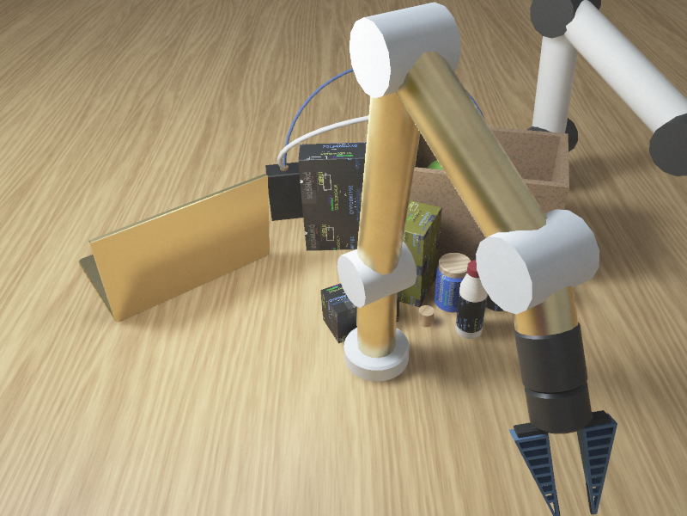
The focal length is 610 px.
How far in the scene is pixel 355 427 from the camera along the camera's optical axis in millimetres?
934

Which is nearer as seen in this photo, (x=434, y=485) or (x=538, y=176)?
(x=434, y=485)

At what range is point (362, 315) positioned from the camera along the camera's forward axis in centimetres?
94.9

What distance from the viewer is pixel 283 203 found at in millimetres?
1347

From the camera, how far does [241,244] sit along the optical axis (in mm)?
1202

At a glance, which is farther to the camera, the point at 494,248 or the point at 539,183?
the point at 539,183

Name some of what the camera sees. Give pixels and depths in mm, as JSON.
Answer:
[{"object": "jar", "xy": [450, 280], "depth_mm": 1073}, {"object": "box", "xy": [331, 193], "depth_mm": 1195}, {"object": "cylinder", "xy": [426, 316], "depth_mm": 1079}, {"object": "bottle", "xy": [471, 304], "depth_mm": 1022}]

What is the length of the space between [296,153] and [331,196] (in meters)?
0.45

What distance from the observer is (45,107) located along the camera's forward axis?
1893 millimetres

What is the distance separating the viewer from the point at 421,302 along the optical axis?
44.70 inches

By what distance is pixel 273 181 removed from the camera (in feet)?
4.30

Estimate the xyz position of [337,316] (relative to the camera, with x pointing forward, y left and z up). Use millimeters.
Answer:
(1033, 9, -99)

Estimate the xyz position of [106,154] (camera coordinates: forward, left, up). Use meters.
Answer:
(1.644, 0.633, 0.277)

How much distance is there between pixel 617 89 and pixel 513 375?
555mm

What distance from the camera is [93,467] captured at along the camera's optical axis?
0.90 m

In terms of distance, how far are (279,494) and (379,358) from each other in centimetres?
26.3

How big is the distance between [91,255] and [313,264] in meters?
0.46

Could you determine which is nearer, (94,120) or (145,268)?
(145,268)
